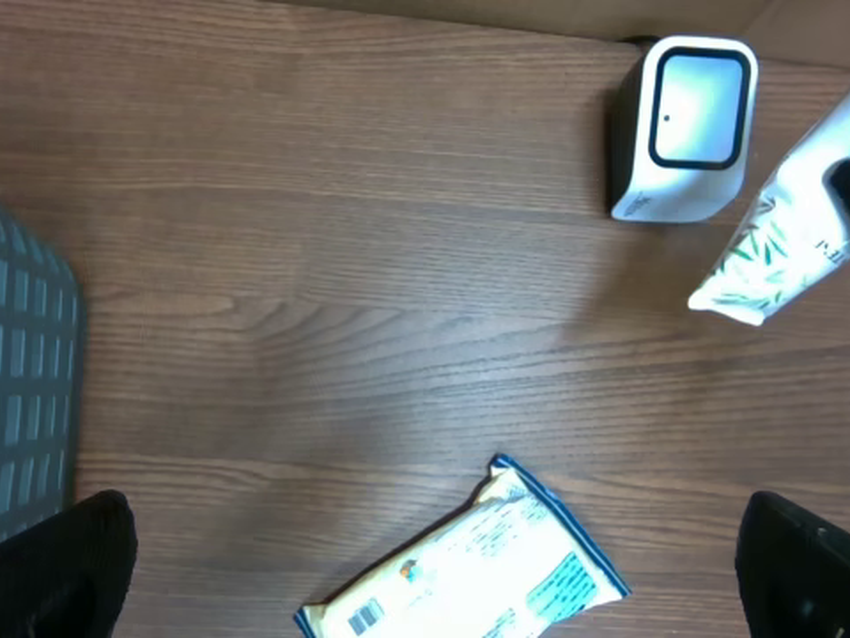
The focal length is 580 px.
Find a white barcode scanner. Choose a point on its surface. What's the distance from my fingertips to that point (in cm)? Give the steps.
Where the fingertips would meet: at (421, 524), depth ≈ 9.5 cm
White barcode scanner: at (684, 98), depth ≈ 41.6 cm
Ahead = object depth − fingertip depth = 41.6 − 9.5 = 32.1 cm
Right of the fingertips ≈ 18.8 cm
Down from the fingertips ≈ -19.5 cm
Straight-line distance = √(ahead² + right² + down²) = √(32.1² + 18.8² + (-19.5)²) = 42.0 cm
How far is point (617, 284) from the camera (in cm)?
47.9
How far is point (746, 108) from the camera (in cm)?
42.2
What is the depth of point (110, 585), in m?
0.087
